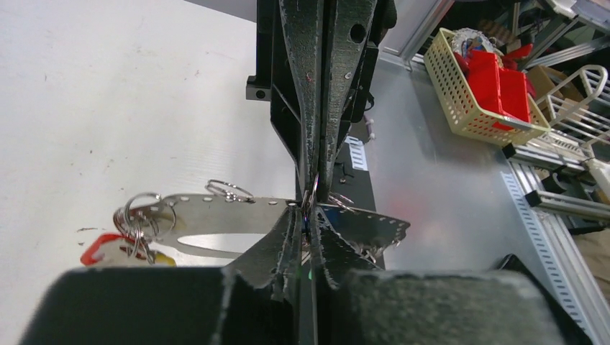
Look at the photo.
Checking: how far is the spot at (587, 24) from my camera right now?
Options: 78.7 cm | 150.8 cm

150.8 cm

Checking: how far is the spot at (265, 58) from my camera right now?
Options: 82.0 cm | 9.8 cm | 19.9 cm | 40.4 cm

19.9 cm

Checking: how far is the spot at (157, 80) from my camera right now?
Options: 171.5 cm | 88.6 cm | 23.7 cm | 45.8 cm

45.8 cm

Checking: how far is the spot at (0, 122) from my camera right now?
Options: 74.5 cm | 34.6 cm | 16.1 cm

34.6 cm

Checking: how far is the spot at (517, 131) from my camera right now?
Options: 112.6 cm | 65.6 cm

65.6 cm

